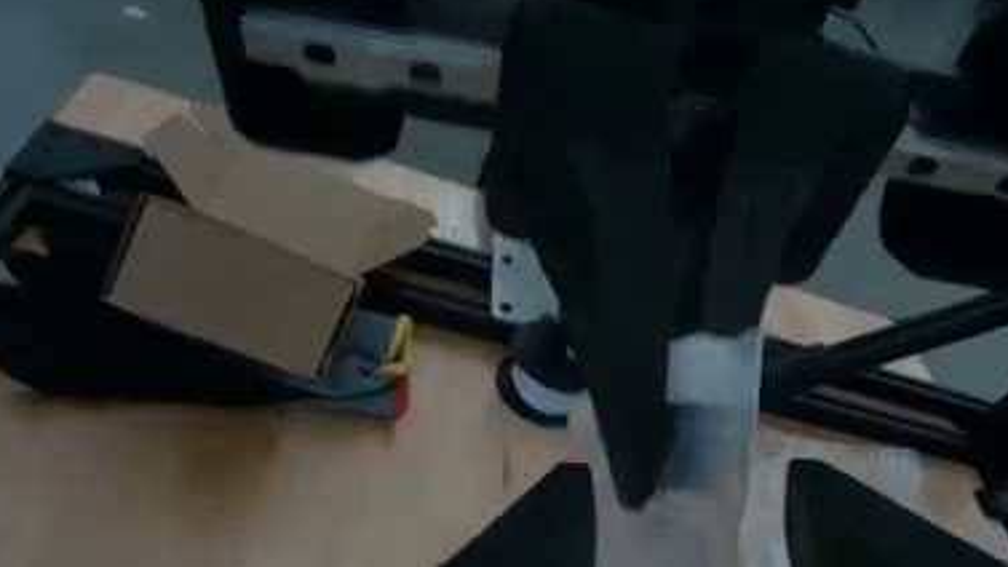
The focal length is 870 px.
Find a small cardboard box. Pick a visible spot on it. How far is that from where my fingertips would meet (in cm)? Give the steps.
Where the fingertips would meet: pixel (695, 493), depth: about 11.0 cm
Small cardboard box: pixel (239, 268), depth: about 40.3 cm
Forward = object depth - fingertip depth = 40.3 - 11.0 = 29.3 cm
Right of the fingertips: about -18.6 cm
Down from the fingertips: about -5.3 cm
Distance = sqrt(forward^2 + right^2 + down^2) = sqrt(29.3^2 + (-18.6)^2 + (-5.3)^2) = 35.1 cm
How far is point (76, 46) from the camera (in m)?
1.854
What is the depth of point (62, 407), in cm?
43.2
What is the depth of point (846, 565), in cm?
8.5
